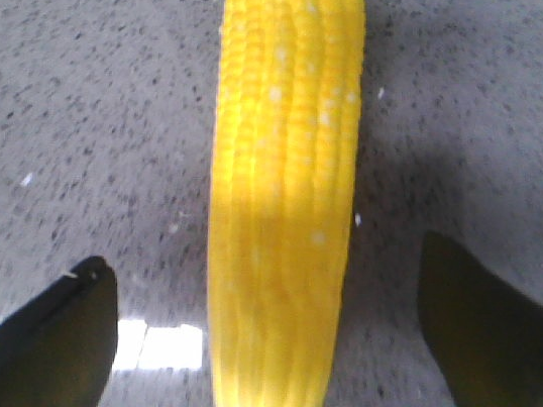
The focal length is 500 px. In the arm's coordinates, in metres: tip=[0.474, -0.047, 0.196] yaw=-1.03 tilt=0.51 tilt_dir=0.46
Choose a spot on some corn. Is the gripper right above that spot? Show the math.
Corn: at (293, 22)
Where the gripper would land: (269, 276)
Offset right in the image ~ 0.008 m
Offset up in the image ~ 0.078 m
Image right, in the arm's axes = (cos(yaw), sin(yaw)) = (cos(-1.03), sin(-1.03)) = (0.515, -0.857)
Image up, in the arm's axes = (-sin(yaw), cos(yaw)) = (0.857, 0.515)
Move = offset right * image right + offset up * image up = 0.008 * (0.515, -0.857) + 0.078 * (0.857, 0.515) = (0.071, 0.033) m
Goal = tip + move = (0.474, -0.047) + (0.071, 0.033) = (0.545, -0.014) m
Length of the move = sqrt(0.071**2 + 0.033**2) = 0.078 m
Lined up (within 0.02 m)? 0.078 >= 0.02, so no
